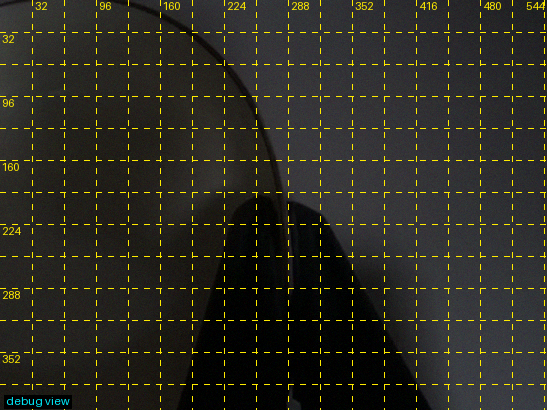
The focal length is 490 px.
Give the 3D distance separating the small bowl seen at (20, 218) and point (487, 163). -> 149 mm or so.
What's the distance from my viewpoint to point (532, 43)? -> Around 156 mm.
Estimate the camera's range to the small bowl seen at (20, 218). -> Around 163 mm.
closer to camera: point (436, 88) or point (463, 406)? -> Closer: point (463, 406)
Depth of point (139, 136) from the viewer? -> Roughly 160 mm.
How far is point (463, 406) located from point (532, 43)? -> ~108 mm
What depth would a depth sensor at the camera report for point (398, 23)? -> Point (398, 23) sits about 163 mm away.
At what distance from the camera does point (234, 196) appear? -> 147 mm from the camera.
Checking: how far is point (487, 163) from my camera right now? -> Maybe 146 mm.
